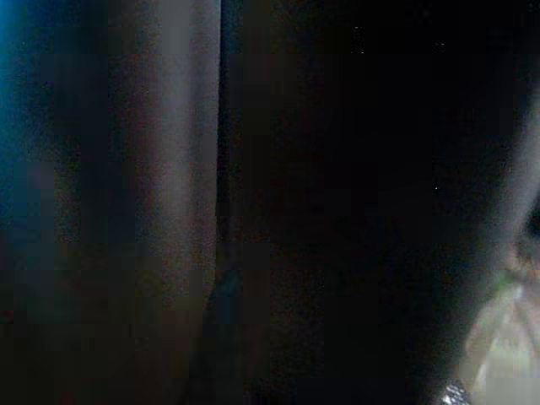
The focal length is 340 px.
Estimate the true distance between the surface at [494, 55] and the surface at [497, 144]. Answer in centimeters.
3
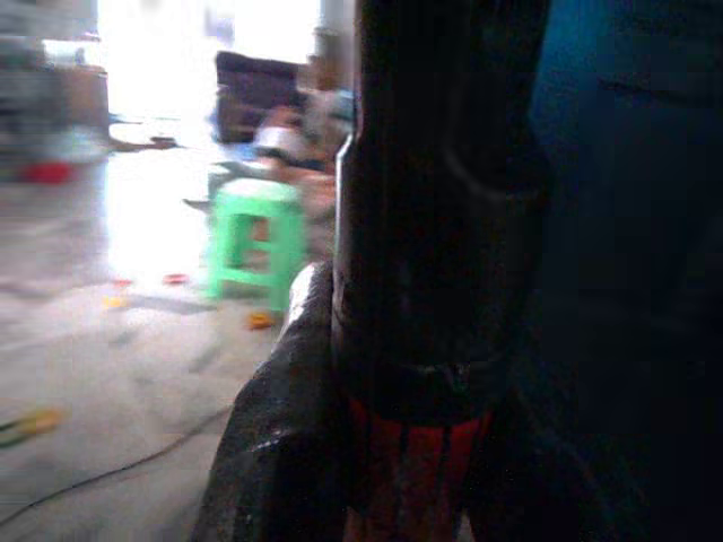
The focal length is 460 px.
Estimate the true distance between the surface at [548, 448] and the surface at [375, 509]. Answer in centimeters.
3
